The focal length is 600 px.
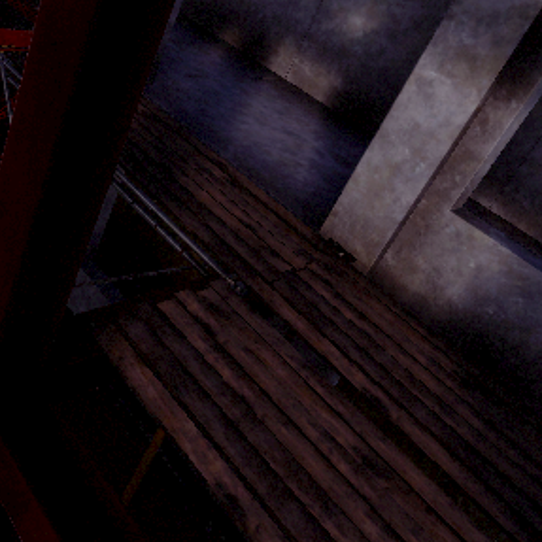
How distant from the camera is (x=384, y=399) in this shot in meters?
4.49

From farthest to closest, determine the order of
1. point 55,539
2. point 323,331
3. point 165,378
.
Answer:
point 323,331
point 165,378
point 55,539

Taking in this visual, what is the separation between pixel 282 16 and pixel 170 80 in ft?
10.7

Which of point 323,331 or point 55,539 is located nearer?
point 55,539

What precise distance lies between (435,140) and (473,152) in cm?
30

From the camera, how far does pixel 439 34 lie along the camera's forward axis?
5.16 meters

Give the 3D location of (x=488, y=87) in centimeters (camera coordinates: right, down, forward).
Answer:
(166, -147, 506)

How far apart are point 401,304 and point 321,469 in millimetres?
2222

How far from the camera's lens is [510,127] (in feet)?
17.3

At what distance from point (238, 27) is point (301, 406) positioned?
29.7 ft

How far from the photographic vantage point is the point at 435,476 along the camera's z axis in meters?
9.90

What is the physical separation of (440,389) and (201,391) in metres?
1.96

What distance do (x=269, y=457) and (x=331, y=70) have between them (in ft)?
26.7

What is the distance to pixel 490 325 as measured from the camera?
18.6 feet

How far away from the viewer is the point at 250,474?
3433 millimetres

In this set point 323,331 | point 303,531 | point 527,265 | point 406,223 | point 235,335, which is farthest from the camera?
point 406,223

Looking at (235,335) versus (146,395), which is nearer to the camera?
(146,395)

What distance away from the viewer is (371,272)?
6.15 metres

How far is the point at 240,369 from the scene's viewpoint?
13.3 feet

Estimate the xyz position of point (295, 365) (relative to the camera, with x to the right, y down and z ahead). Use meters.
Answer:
(0.13, 0.61, 4.31)

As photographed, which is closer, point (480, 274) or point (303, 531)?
point (303, 531)

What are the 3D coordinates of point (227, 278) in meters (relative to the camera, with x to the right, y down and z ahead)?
(-0.36, 0.04, 4.78)

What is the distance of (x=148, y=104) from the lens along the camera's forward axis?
22.1 feet
